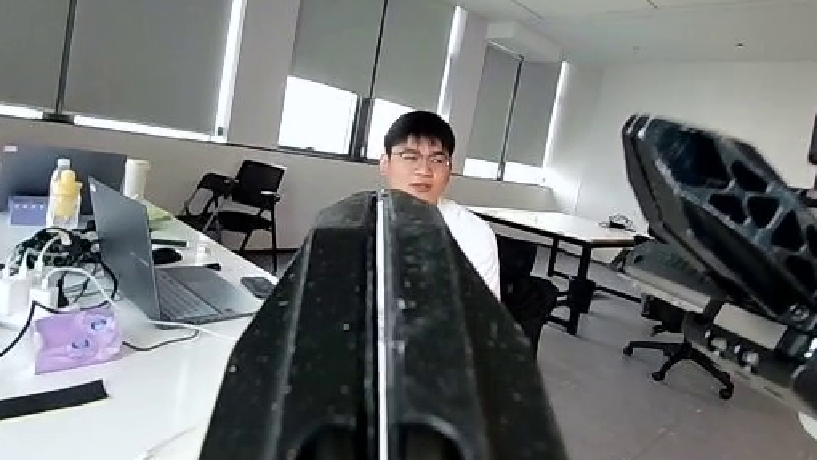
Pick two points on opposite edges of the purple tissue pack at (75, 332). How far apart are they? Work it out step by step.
Real size ≈ 8.4 cm
Edges: (72, 311), (80, 366)
Size in the image = √((80 − 72)² + (366 − 311)²) = 56 px
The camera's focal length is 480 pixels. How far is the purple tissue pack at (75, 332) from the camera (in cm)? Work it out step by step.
Depth = focal length × real size ÷ size in the image = 480 × 8.4 ÷ 56 = 72.0 cm
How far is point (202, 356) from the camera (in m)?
0.831
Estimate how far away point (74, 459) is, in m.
0.553
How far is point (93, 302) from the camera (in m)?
0.914
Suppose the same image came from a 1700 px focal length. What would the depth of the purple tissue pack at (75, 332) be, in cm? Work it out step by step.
Depth = focal length × real size ÷ size in the image = 1700 × 8.4 ÷ 56 = 255.0 cm
